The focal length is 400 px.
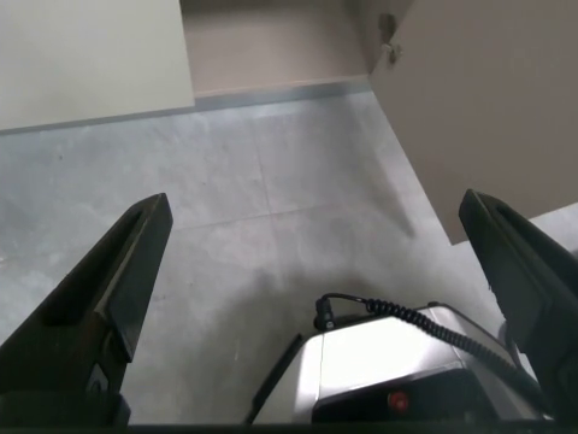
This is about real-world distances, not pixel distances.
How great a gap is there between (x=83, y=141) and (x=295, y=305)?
1.868 feet

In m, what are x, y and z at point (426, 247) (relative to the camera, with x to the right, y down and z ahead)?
(0.318, 0.071, 0.907)

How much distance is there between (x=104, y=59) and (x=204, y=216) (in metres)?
0.353

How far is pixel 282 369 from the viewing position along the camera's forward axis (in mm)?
576

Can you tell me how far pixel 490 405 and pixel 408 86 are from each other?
21.79 inches

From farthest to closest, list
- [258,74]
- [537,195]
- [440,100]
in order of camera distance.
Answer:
[258,74]
[440,100]
[537,195]

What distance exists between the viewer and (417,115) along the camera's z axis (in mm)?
743

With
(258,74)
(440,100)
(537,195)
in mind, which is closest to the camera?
(537,195)

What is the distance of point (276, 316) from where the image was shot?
813mm

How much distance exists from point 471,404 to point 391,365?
12.6 centimetres

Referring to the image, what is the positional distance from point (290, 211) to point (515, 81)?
0.493m

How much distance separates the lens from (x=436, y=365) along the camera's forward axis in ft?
1.951

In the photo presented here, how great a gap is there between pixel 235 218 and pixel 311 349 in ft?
1.233

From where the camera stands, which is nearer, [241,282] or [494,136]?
[494,136]

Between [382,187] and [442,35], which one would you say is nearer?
[442,35]

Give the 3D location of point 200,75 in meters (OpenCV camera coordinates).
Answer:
(-0.176, -0.280, 0.782)

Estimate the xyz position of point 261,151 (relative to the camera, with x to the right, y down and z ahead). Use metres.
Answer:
(-0.063, -0.150, 0.905)

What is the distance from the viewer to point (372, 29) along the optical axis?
81.6cm

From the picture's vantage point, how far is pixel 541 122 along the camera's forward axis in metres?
0.513

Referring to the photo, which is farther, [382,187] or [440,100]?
[382,187]

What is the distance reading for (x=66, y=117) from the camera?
72.7 centimetres

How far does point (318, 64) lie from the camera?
839 millimetres

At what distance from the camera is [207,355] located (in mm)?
775
